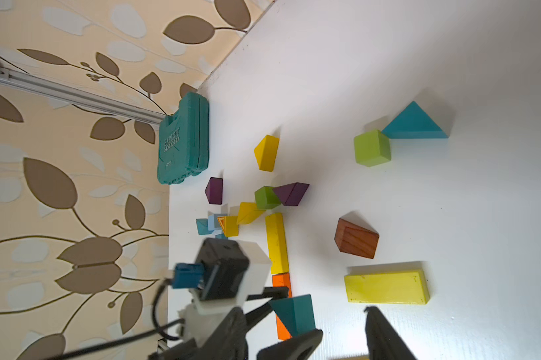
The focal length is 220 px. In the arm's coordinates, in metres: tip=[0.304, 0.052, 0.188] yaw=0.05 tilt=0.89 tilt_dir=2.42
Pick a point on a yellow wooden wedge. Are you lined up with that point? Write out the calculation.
Yellow wooden wedge: pixel (267, 153)
Going straight down, the gripper lands at: (419, 263)
Error right in the image ≈ -0.229 m
Error up in the image ≈ 0.148 m
Image right, in the arm's axes = (cos(yaw), sin(yaw)) = (cos(0.05), sin(0.05)) = (0.999, 0.050)
Image up, in the arm's axes = (-sin(yaw), cos(yaw)) = (-0.050, 0.999)
Move = error right × image right + error up × image up = -0.229 × (0.999, 0.050) + 0.148 × (-0.050, 0.999) = (-0.236, 0.136) m
Goal = tip + move = (0.304, 0.052) + (-0.236, 0.136) = (0.068, 0.188) m
Length of the move = √((-0.236)² + 0.136²) = 0.272 m
Lined up (within 0.02 m)? 0.272 ≥ 0.02, so no
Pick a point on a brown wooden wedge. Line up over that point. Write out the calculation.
Brown wooden wedge: pixel (356, 239)
Going straight down, the gripper lands at: (419, 263)
Error right in the image ≈ -0.061 m
Error up in the image ≈ 0.020 m
Image right, in the arm's axes = (cos(yaw), sin(yaw)) = (cos(0.05), sin(0.05)) = (0.999, 0.050)
Image up, in the arm's axes = (-sin(yaw), cos(yaw)) = (-0.050, 0.999)
Move = error right × image right + error up × image up = -0.061 × (0.999, 0.050) + 0.020 × (-0.050, 0.999) = (-0.062, 0.017) m
Goal = tip + move = (0.304, 0.052) + (-0.062, 0.017) = (0.242, 0.069) m
Length of the move = √((-0.062)² + 0.017²) = 0.064 m
Already lined up (within 0.02 m)? 0.064 ≥ 0.02, so no
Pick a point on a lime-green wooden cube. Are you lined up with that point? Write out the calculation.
Lime-green wooden cube: pixel (373, 147)
Going straight down, the gripper lands at: (419, 263)
Error right in the image ≈ -0.032 m
Error up in the image ≈ 0.114 m
Image right, in the arm's axes = (cos(yaw), sin(yaw)) = (cos(0.05), sin(0.05)) = (0.999, 0.050)
Image up, in the arm's axes = (-sin(yaw), cos(yaw)) = (-0.050, 0.999)
Move = error right × image right + error up × image up = -0.032 × (0.999, 0.050) + 0.114 × (-0.050, 0.999) = (-0.038, 0.112) m
Goal = tip + move = (0.304, 0.052) + (-0.038, 0.112) = (0.266, 0.164) m
Length of the move = √((-0.038)² + 0.112²) = 0.118 m
Lined up (within 0.02 m)? 0.118 ≥ 0.02, so no
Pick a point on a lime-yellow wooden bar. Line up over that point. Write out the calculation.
Lime-yellow wooden bar: pixel (386, 287)
Going straight down, the gripper lands at: (419, 263)
Error right in the image ≈ -0.030 m
Error up in the image ≈ -0.026 m
Image right, in the arm's axes = (cos(yaw), sin(yaw)) = (cos(0.05), sin(0.05)) = (0.999, 0.050)
Image up, in the arm's axes = (-sin(yaw), cos(yaw)) = (-0.050, 0.999)
Move = error right × image right + error up × image up = -0.030 × (0.999, 0.050) + (-0.026) × (-0.050, 0.999) = (-0.029, -0.027) m
Goal = tip + move = (0.304, 0.052) + (-0.029, -0.027) = (0.275, 0.025) m
Length of the move = √((-0.029)² + (-0.027)²) = 0.040 m
Already lined up (within 0.02 m)? 0.040 ≥ 0.02, so no
